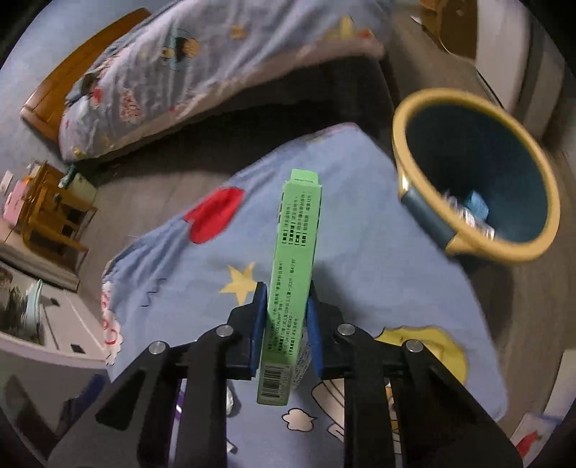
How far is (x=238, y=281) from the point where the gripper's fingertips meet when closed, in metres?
0.12

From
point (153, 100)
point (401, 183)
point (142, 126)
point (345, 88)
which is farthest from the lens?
point (142, 126)

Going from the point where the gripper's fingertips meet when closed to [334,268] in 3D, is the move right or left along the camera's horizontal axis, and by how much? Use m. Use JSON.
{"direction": "right", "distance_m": 0.047}

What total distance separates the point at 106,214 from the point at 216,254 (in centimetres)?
107.6

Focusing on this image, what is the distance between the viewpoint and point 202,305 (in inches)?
9.47

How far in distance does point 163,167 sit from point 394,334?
96.3 centimetres

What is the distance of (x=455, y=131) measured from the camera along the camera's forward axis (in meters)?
0.25

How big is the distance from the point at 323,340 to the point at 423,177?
18.6 cm

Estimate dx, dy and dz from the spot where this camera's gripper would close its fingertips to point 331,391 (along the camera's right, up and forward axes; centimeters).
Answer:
(4.1, -10.7, 3.4)

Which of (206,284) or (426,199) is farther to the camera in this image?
(206,284)

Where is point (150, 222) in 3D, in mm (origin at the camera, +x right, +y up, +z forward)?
(-491, 49, 703)

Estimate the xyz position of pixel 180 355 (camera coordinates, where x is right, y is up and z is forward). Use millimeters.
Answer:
(-38, -44, 66)

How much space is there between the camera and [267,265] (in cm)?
23.1

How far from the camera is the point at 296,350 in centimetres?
10.2

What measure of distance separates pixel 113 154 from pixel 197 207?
1.15 metres

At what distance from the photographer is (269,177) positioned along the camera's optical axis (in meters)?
0.27

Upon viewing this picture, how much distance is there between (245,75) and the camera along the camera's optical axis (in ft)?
1.12

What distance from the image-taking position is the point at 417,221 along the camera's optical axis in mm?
192

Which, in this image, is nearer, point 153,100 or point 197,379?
point 197,379

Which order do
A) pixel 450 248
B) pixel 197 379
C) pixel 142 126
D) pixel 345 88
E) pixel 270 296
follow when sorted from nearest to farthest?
1. pixel 197 379
2. pixel 270 296
3. pixel 450 248
4. pixel 345 88
5. pixel 142 126

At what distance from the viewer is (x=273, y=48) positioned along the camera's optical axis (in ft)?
0.88

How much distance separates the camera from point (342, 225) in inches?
8.71

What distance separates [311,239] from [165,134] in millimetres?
851

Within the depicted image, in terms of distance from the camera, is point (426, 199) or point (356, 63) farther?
point (356, 63)

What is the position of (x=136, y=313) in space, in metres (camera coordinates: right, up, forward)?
(-0.222, -0.116, 0.262)

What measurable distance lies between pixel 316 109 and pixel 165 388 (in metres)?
0.77

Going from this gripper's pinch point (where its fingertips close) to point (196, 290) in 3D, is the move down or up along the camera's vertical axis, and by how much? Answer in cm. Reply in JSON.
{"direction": "down", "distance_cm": 3.1}
